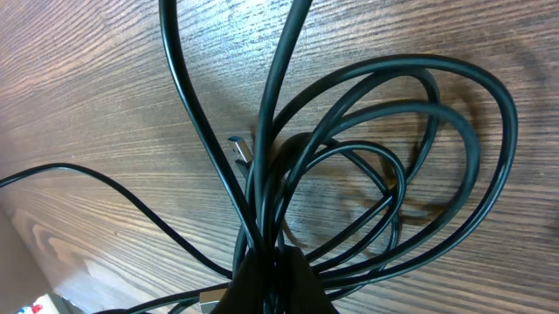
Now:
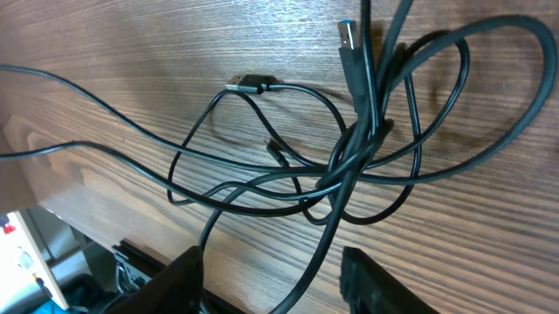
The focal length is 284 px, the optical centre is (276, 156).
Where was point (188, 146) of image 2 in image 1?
[177, 240]
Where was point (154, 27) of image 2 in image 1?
[121, 125]
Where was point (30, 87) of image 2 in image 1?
[26, 184]
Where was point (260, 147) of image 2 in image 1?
hidden
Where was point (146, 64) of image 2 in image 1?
[121, 160]
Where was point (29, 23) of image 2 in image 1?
[15, 127]
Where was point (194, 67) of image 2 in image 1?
[167, 163]
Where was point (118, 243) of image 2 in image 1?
out of view
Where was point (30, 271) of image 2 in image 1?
out of view
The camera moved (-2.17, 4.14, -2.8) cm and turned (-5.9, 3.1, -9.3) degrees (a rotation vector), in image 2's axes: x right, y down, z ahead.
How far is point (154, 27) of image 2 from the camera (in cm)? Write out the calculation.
Match in image 1: (121, 125)
Lens distortion: small
Corrected for the turn = (121, 125) rotated by (5.9, -3.1, 9.3) degrees = (107, 66)
Disparity in x = 107 - 154 = -47 px
Pixels from centre = 107 - 276 = -169 px
Depth = (focal length * move right - pixels from centre * move ahead) / disparity = (284 * (-2.17) - (-169) * (-2.8)) / (-47) = (-616.28 - 473.2) / (-47) = -1089.48 / (-47) = 23.2 cm
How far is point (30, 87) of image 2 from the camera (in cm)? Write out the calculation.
Match in image 1: (26, 184)
Lens distortion: small
Corrected for the turn = (26, 184) rotated by (5.9, -3.1, 9.3) degrees = (-2, 111)
Disparity in x = -2 - 30 = -32 px
Pixels from centre = -2 - 276 = -278 px
Depth = (focal length * move right - pixels from centre * move ahead) / disparity = (284 * (-2.17) - (-278) * (-2.8)) / (-32) = (-616.28 - 778.4) / (-32) = -1394.68 / (-32) = 43.6 cm
